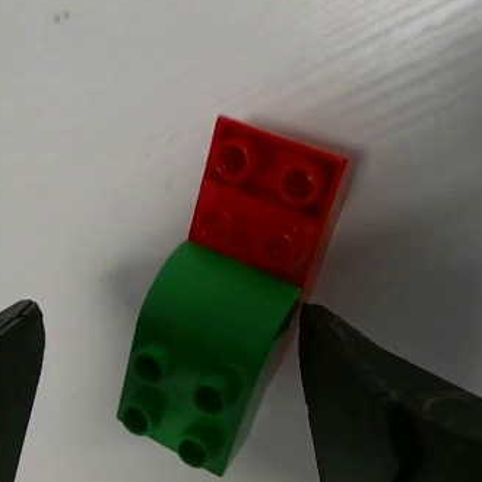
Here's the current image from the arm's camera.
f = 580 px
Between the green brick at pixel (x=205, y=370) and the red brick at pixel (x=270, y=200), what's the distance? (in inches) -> 1.6 inches
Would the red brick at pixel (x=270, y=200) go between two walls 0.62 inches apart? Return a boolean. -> False
